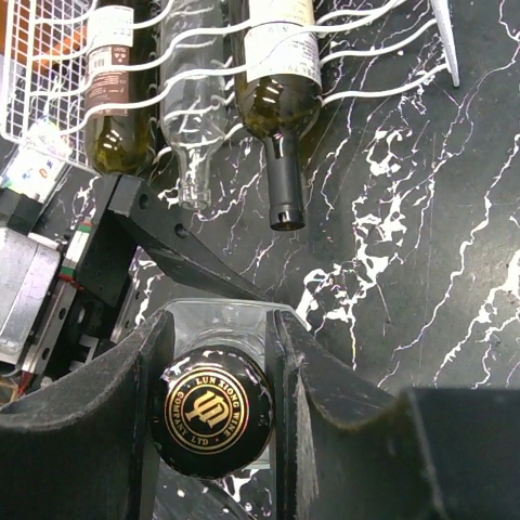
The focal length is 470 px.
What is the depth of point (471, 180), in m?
0.358
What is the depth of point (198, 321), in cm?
14.5
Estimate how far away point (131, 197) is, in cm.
23.2
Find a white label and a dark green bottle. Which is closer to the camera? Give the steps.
White label: pixel (295, 51), depth ≈ 37.4 cm
Dark green bottle: pixel (119, 129), depth ≈ 46.8 cm
Depths: 37.4 < 46.8
Closer: white label
